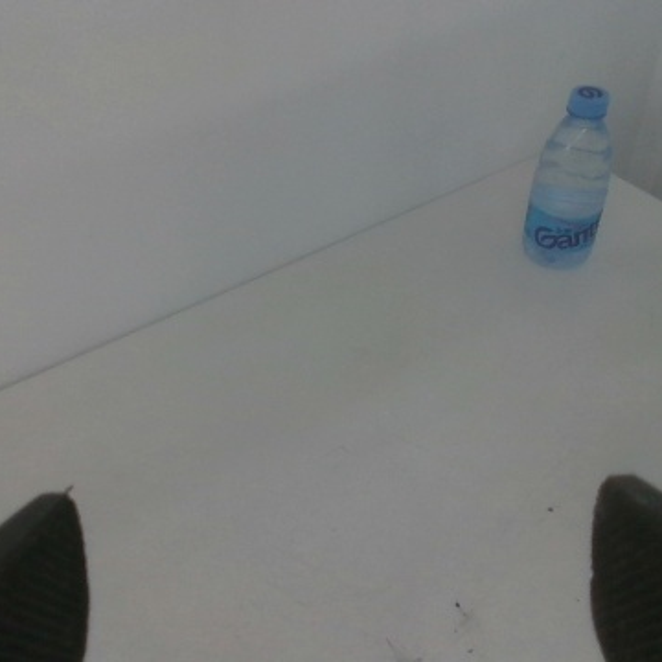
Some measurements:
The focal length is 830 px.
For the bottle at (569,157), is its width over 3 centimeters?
yes

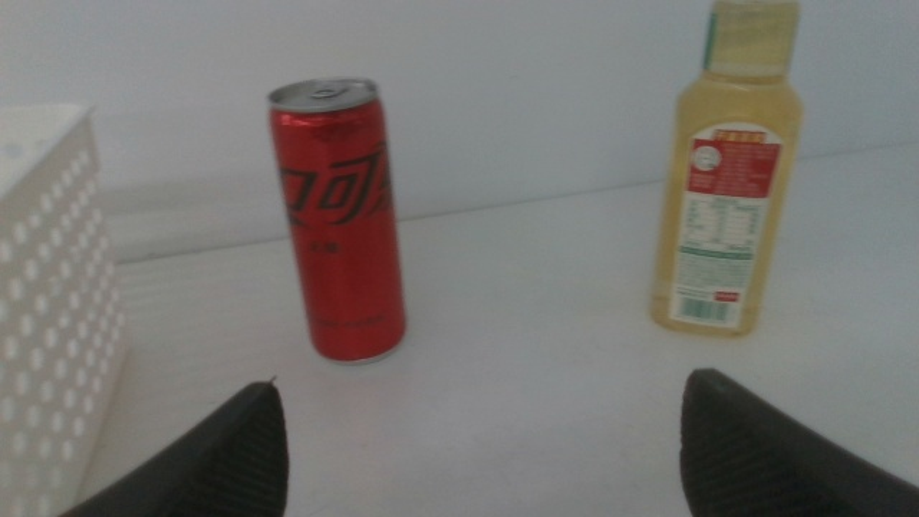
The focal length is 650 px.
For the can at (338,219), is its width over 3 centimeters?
yes

